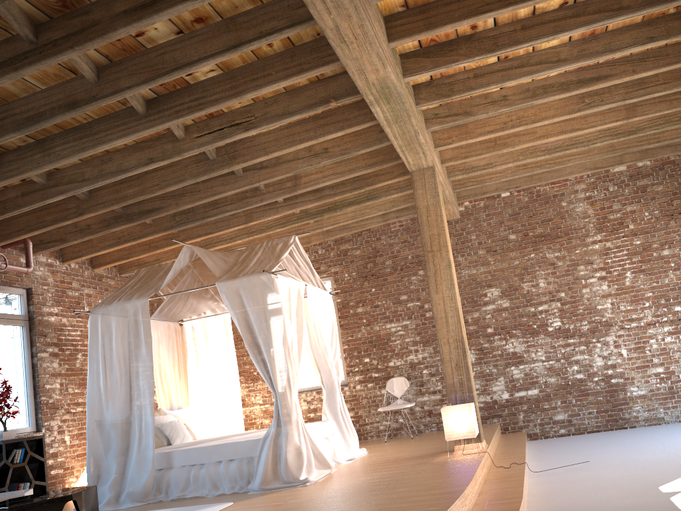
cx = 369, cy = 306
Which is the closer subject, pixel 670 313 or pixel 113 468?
pixel 113 468

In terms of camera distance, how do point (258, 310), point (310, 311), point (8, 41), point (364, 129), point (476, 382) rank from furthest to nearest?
point (476, 382), point (310, 311), point (364, 129), point (258, 310), point (8, 41)

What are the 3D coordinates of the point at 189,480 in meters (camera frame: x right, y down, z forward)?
(-1.80, 1.76, 5.91)

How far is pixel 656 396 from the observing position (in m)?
8.11

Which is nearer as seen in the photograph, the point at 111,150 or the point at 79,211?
the point at 111,150

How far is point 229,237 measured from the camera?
8.68 meters

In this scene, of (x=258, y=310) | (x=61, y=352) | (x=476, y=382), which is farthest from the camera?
(x=476, y=382)

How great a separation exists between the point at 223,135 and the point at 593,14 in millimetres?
3345

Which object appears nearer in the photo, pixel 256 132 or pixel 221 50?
pixel 221 50

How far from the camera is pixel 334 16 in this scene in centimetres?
366

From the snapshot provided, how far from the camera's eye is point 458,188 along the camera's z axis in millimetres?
8450

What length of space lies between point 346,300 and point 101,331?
13.1ft

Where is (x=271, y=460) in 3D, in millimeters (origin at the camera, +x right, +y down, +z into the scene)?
(-938, 1481, 5648)

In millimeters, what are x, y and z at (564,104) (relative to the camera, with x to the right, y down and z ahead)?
(2133, -2210, 6438)

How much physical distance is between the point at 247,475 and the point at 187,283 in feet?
9.21

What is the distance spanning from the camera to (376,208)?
8746 mm

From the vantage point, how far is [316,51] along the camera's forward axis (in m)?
4.67

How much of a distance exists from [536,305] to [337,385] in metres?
3.32

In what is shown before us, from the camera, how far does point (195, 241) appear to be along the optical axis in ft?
27.0

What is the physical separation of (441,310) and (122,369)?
3.47 meters

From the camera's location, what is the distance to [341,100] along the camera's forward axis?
5218 mm

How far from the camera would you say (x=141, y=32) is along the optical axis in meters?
4.21

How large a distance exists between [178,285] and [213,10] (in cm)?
394
